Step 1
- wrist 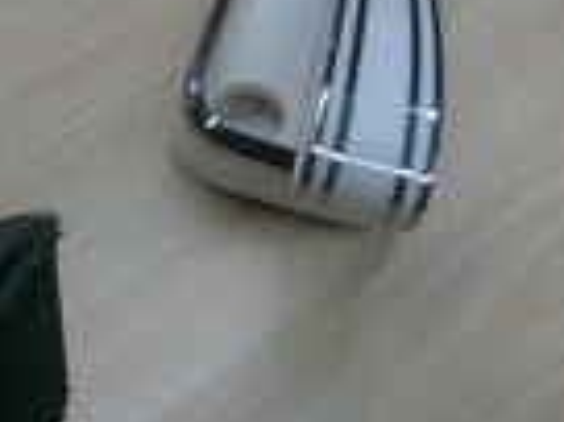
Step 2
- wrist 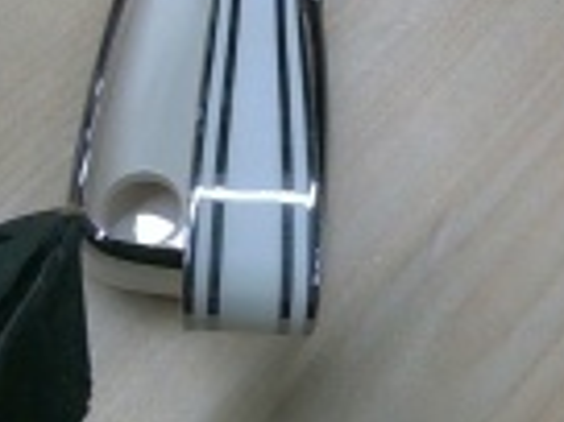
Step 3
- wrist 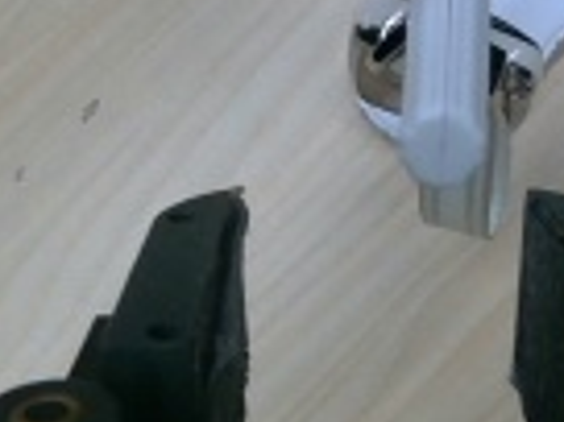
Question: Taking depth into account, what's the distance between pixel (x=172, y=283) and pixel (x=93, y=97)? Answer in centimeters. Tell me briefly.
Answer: 23.3 centimetres

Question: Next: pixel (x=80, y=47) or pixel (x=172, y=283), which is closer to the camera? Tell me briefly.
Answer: Pixel (x=172, y=283), it seems.

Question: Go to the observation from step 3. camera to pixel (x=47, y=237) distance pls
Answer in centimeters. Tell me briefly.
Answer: 30.7 centimetres.

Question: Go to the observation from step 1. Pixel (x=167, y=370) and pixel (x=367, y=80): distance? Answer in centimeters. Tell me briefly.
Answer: ~5.1 centimetres

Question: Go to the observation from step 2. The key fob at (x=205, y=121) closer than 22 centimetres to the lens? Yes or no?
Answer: yes

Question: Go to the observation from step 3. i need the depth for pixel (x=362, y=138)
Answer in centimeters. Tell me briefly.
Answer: Maybe 29.2 centimetres.

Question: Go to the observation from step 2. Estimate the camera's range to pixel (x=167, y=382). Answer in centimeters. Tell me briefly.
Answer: 13.9 centimetres, roughly.

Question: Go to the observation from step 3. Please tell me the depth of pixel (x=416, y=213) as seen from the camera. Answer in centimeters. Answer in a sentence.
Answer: I'd estimate 28.8 centimetres.

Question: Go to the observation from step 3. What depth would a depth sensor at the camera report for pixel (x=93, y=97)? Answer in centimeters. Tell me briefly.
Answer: About 30.8 centimetres.

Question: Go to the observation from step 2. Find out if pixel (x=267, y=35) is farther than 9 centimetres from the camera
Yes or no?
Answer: yes

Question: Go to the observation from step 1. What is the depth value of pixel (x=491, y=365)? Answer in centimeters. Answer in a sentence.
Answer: That's 13.7 centimetres.

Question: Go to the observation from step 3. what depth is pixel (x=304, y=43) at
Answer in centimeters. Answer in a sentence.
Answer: It's roughly 29.7 centimetres from the lens.

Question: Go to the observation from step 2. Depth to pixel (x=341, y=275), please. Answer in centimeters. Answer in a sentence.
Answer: That's 14.8 centimetres.

